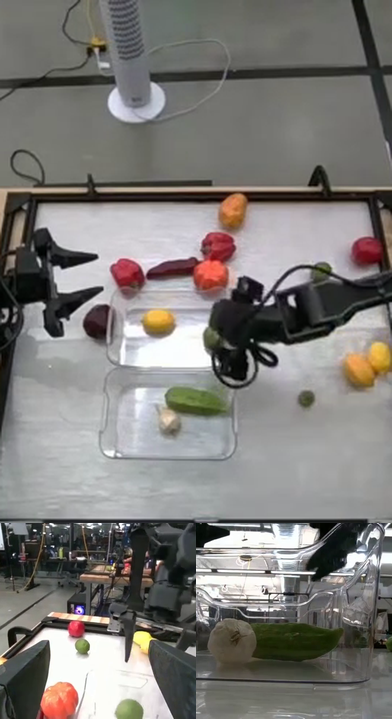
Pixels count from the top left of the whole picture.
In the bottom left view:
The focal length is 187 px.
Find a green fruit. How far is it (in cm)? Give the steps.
Location: (128, 709)
Opposite edges: (116, 709), (142, 709)
Size in pixels = 142 - 116 = 26 px
Real size: about 5.3 cm
Distance = focal length * real size / size in pixels = 187 * 5.3 / 26 = 38.1 cm
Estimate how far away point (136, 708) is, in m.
0.37
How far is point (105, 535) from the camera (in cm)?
445.2
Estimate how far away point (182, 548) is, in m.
0.28
